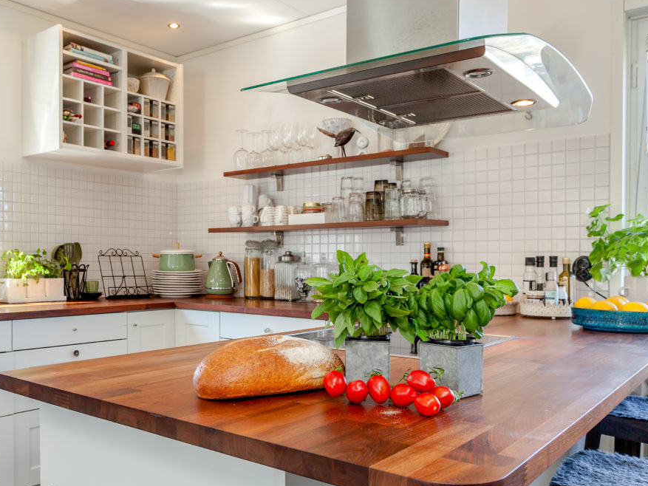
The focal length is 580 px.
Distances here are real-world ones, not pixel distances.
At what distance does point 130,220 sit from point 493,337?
2.96 metres

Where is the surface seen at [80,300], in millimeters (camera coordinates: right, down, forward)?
(-1460, 347, 3525)

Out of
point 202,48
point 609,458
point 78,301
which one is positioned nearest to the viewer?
point 609,458

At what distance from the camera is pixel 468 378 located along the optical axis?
1074 millimetres

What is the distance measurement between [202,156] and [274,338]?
331cm

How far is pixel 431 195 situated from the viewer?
309 cm

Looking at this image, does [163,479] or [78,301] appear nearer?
[163,479]

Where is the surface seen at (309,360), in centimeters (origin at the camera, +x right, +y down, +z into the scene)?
(-3, 23, 115)

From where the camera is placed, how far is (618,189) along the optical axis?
2593mm

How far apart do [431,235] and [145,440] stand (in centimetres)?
226

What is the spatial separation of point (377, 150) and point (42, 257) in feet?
7.02

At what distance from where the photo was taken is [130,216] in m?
4.13

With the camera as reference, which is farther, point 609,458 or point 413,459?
point 609,458

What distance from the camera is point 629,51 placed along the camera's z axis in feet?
8.83

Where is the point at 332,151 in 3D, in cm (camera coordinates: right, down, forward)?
(6, -56, 354)

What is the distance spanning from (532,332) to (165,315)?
2187 mm

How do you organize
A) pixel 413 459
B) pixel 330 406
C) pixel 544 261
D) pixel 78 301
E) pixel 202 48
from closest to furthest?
pixel 413 459, pixel 330 406, pixel 544 261, pixel 78 301, pixel 202 48

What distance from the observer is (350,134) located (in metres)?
3.29

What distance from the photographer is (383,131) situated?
2.47 meters

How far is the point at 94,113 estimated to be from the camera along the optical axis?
11.9 ft

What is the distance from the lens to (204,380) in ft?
3.51

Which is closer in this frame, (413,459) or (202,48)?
(413,459)

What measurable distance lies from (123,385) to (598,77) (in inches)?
98.3
